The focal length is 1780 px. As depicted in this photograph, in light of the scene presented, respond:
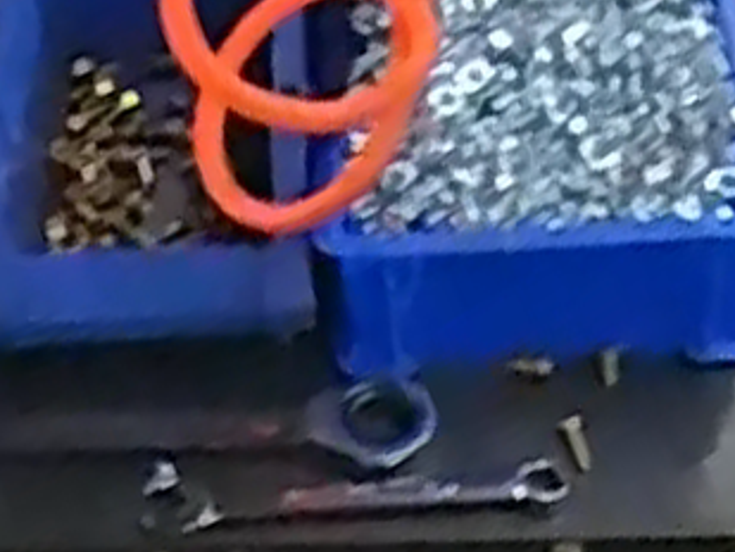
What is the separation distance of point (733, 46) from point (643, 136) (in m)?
0.06

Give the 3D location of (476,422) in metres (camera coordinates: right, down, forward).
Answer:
(0.036, 0.048, 0.578)

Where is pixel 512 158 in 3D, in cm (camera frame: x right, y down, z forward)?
(4.6, -3.7, 56.4)

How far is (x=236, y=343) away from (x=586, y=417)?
11.9cm

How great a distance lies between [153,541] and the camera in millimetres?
543

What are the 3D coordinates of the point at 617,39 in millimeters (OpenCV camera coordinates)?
(84, -79, 598)

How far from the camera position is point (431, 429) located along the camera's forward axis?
22.44 inches

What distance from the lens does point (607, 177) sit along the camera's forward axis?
564 mm

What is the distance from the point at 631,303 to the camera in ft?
1.87

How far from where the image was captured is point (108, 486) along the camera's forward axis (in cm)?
56.2

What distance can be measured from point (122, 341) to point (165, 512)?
0.06m

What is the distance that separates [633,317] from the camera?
0.57m

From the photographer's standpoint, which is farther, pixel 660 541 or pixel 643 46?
pixel 643 46

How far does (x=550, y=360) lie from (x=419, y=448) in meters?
0.06

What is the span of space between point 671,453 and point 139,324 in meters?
0.18

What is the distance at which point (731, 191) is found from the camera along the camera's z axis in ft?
1.84

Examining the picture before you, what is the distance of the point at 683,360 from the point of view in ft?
1.93

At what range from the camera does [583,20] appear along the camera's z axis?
0.61 m

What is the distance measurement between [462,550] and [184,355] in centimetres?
11.9
